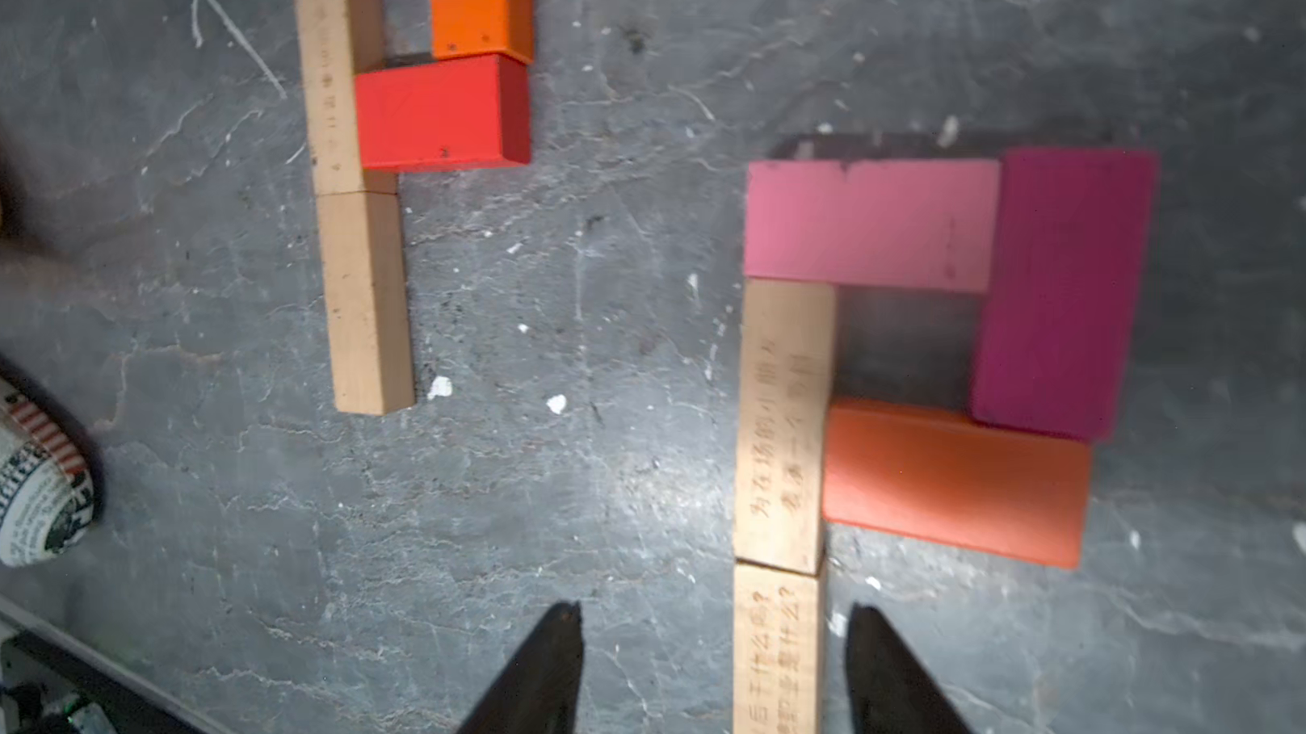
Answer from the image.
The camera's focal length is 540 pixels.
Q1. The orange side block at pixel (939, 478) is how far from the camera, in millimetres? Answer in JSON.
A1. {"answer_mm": 135}

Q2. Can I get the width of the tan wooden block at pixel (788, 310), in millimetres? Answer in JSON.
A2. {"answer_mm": 24}

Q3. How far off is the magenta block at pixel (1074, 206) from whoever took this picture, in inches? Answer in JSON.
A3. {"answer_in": 4.7}

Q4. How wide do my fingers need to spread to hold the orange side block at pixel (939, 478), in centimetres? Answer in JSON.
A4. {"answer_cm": 3.0}

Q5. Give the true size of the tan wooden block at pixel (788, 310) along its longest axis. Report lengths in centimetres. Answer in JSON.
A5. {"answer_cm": 7.6}

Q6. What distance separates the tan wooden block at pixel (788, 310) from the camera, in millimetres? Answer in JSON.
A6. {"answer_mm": 145}

